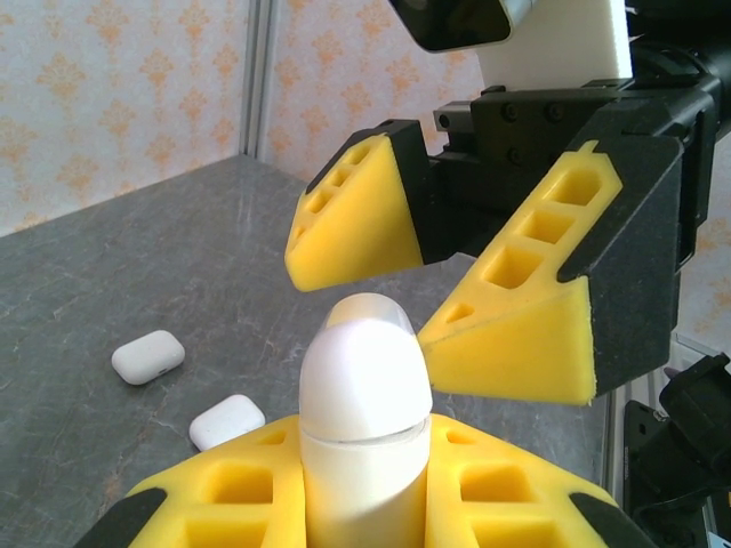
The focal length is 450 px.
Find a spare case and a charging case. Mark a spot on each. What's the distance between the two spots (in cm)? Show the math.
Spare case: pixel (150, 357), depth: about 41.5 cm
Charging case: pixel (227, 422), depth: about 38.0 cm
Difference across the image: about 9.6 cm
Depth difference = 41.5 - 38.0 = 3.5 cm
Total distance = sqrt(difference across the image^2 + depth difference^2) = sqrt(9.6^2 + 3.5^2) = 10.2 cm
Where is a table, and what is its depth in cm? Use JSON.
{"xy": [138, 263], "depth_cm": 54.3}
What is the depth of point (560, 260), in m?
0.090
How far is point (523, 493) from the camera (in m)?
0.066
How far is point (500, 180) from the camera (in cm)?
16.3
